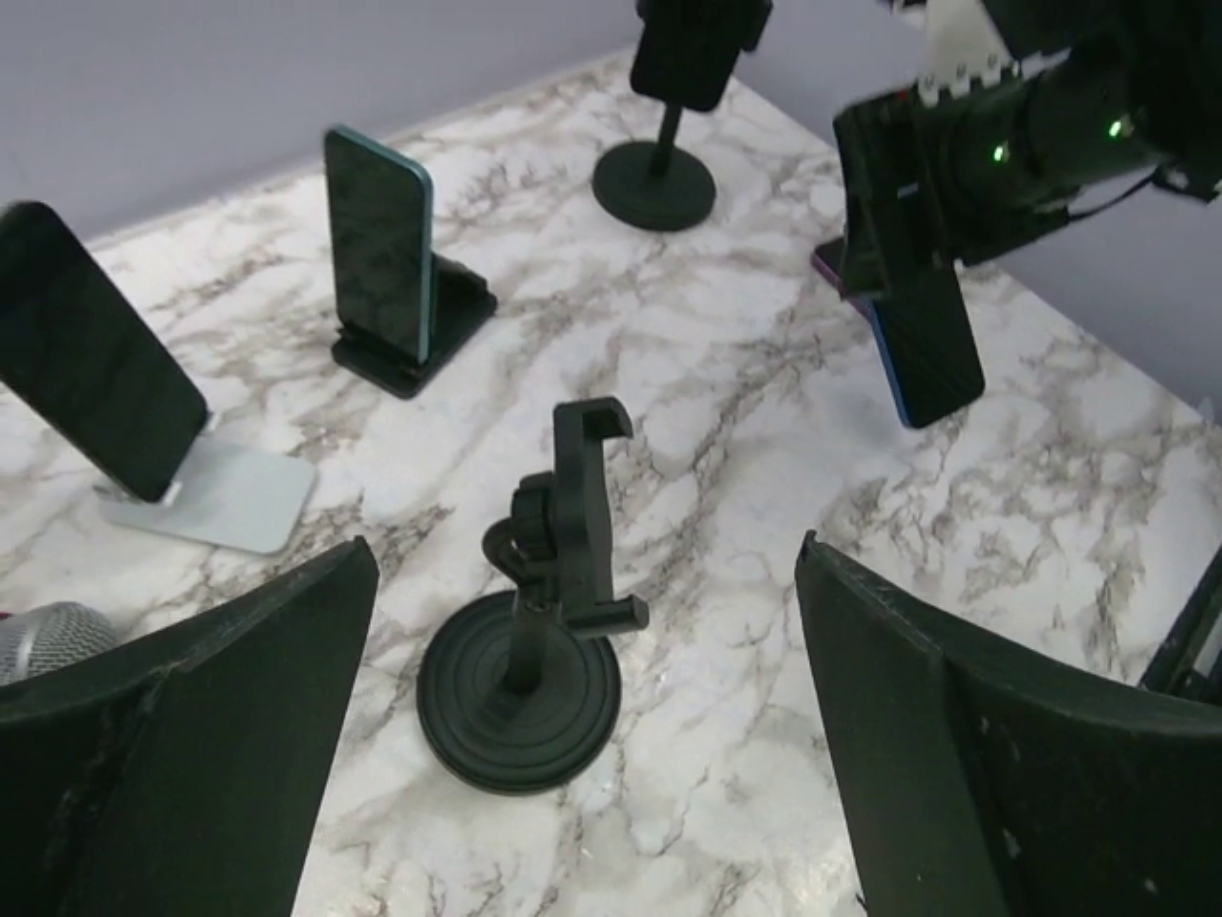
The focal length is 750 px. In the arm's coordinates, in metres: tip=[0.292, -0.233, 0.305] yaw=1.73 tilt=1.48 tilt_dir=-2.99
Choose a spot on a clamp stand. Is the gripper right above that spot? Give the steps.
Clamp stand: pixel (520, 673)
Where the gripper would land: (510, 821)
Gap right in the image ~ -0.003 m
Gap up in the image ~ 0.061 m
Image right, in the arm's axes = (cos(yaw), sin(yaw)) = (cos(1.73), sin(1.73)) = (-0.159, 0.987)
Image up, in the arm's axes = (-sin(yaw), cos(yaw)) = (-0.987, -0.159)
Move = gap right * image right + gap up * image up = -0.003 * (-0.159, 0.987) + 0.061 * (-0.987, -0.159) = (-0.060, -0.013) m
Goal = tip + move = (0.292, -0.233) + (-0.060, -0.013) = (0.232, -0.246) m
Distance to move = sqrt((-0.060)**2 + (-0.013)**2) = 0.061 m
Lined up (within 0.02 m)? 0.061 >= 0.02, so no
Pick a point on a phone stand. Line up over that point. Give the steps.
Phone stand: pixel (464, 304)
Where the gripper would land: (510, 821)
Gap right in the image ~ -0.064 m
Gap up in the image ~ 0.346 m
Image right, in the arm's axes = (cos(yaw), sin(yaw)) = (cos(1.73), sin(1.73)) = (-0.159, 0.987)
Image up, in the arm's axes = (-sin(yaw), cos(yaw)) = (-0.987, -0.159)
Move = gap right * image right + gap up * image up = -0.064 * (-0.159, 0.987) + 0.346 * (-0.987, -0.159) = (-0.331, -0.118) m
Goal = tip + move = (0.292, -0.233) + (-0.331, -0.118) = (-0.039, -0.351) m
Distance to move = sqrt((-0.331)**2 + (-0.118)**2) = 0.351 m
Lined up already (within 0.02 m)? 0.351 >= 0.02, so no
